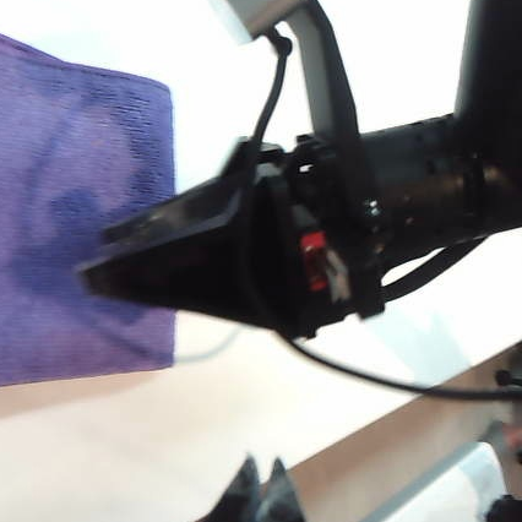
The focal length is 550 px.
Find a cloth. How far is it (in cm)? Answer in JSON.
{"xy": [31, 207], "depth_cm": 24.8}
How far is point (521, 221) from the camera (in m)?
0.234
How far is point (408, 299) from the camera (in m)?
0.516
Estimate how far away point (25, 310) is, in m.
0.235
